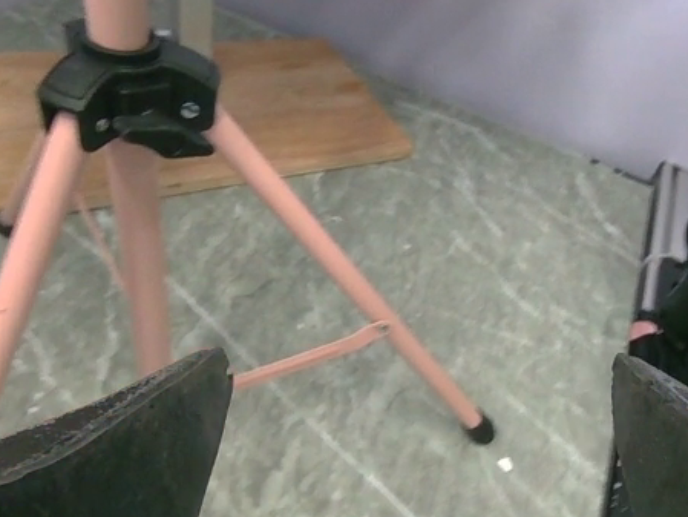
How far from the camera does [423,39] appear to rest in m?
0.806

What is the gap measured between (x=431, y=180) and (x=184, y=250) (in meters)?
0.253

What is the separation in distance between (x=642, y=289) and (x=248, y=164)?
45.6 centimetres

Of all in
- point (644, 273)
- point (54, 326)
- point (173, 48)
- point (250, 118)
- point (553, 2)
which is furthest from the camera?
point (553, 2)

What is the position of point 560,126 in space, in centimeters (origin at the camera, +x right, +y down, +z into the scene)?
(26.7, -16.3, 79.5)

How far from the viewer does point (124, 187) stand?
28.4 cm

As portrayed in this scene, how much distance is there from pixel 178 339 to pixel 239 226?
0.127 meters

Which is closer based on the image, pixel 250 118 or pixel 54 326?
pixel 54 326

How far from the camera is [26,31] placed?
0.735 m

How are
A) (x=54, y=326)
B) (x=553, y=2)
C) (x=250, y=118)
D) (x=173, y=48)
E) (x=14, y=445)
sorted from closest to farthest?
(x=14, y=445), (x=173, y=48), (x=54, y=326), (x=250, y=118), (x=553, y=2)

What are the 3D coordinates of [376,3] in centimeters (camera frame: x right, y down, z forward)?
(4.1, -30.4, 80.8)

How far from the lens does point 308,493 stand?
16.34 inches

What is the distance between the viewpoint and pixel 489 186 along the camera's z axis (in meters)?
0.673

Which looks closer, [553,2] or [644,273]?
[644,273]

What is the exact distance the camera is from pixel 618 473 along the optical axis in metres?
0.449

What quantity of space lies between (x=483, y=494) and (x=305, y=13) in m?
0.644

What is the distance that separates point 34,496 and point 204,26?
0.578 meters

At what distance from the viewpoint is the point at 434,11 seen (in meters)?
0.782

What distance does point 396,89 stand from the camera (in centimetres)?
77.6

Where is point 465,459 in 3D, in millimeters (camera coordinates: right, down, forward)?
(84, 138, 444)

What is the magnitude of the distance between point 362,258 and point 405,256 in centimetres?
3.8

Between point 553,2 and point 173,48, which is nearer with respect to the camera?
point 173,48

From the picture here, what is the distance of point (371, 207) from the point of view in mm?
619
